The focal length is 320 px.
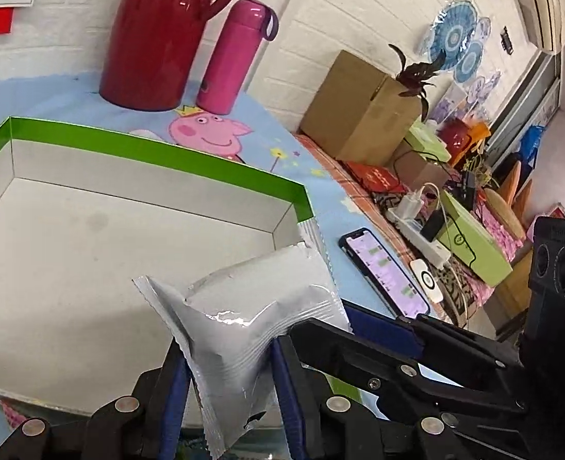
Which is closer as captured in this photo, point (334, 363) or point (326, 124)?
point (334, 363)

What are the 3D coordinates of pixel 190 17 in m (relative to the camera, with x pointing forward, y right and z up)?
(0.344, -0.108, 0.289)

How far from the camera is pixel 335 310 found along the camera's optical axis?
0.144m

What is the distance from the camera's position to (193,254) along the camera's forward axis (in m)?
0.265

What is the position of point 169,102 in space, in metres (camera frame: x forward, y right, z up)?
(0.428, -0.161, 0.194)

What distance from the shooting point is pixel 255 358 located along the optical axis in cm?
11.3

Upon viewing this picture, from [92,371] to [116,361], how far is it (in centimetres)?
1.9

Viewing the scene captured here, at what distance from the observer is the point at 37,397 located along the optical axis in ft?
0.415

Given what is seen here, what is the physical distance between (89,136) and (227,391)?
8.83 inches

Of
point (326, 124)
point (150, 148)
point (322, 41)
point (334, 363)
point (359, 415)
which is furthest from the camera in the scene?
point (326, 124)

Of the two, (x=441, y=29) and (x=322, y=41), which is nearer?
(x=322, y=41)

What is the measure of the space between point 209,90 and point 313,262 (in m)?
0.411

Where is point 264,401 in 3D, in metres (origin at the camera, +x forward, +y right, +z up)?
(0.115, -0.005, -0.069)

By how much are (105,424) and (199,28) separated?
1.508ft

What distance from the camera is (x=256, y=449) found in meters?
0.161

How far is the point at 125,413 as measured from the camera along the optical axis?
0.210 feet

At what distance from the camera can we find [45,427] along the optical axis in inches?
2.02

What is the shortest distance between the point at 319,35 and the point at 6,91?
62.5 cm

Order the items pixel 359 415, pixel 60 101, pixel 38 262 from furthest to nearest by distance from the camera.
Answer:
pixel 60 101, pixel 38 262, pixel 359 415

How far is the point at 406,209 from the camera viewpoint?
2.325 ft

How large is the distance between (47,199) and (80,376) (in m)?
0.165

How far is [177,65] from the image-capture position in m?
0.394

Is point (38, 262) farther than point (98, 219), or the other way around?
point (98, 219)
